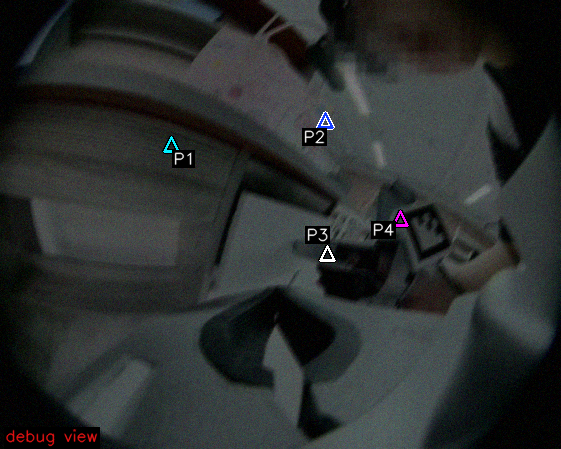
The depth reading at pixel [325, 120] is 303 millimeters.
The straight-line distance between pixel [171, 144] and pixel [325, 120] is 387 millimeters.
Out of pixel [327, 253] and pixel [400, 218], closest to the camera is pixel [400, 218].
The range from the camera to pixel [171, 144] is 70 millimeters.
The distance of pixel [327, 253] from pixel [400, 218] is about 85 millimeters.
